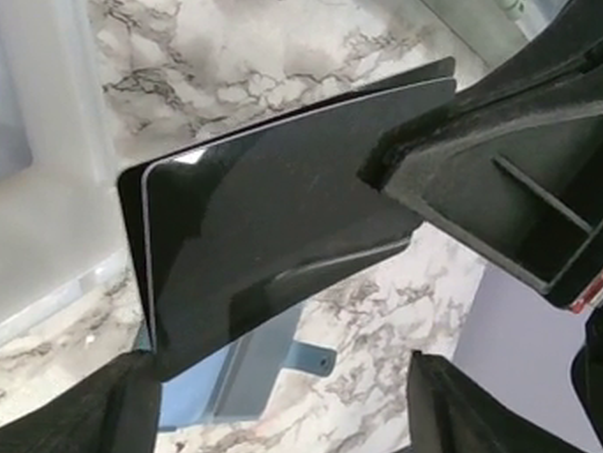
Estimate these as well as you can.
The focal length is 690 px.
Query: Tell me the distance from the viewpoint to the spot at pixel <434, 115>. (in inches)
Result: about 6.9 inches
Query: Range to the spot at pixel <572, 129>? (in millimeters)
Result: about 197 millimeters
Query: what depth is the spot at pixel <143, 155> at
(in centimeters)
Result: about 34.5 centimeters
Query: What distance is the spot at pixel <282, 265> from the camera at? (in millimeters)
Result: about 164 millimeters
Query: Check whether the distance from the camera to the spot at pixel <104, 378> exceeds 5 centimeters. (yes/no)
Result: yes
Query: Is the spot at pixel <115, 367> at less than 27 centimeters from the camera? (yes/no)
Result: yes
